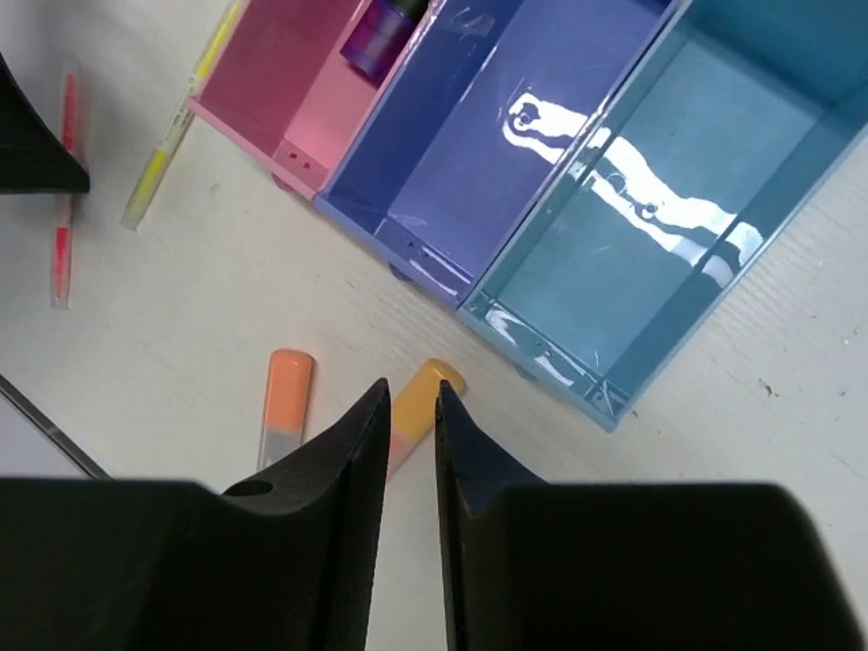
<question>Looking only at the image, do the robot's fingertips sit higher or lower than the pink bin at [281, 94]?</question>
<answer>lower</answer>
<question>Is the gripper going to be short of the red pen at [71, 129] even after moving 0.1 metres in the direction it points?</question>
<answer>yes</answer>
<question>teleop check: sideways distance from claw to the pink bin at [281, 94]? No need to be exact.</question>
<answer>0.07 metres to the left</answer>
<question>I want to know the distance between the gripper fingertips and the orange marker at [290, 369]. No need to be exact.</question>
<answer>0.16 metres</answer>
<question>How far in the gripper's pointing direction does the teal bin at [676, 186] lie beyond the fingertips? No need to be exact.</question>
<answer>0.13 metres</answer>
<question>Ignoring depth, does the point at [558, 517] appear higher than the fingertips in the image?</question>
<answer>no</answer>
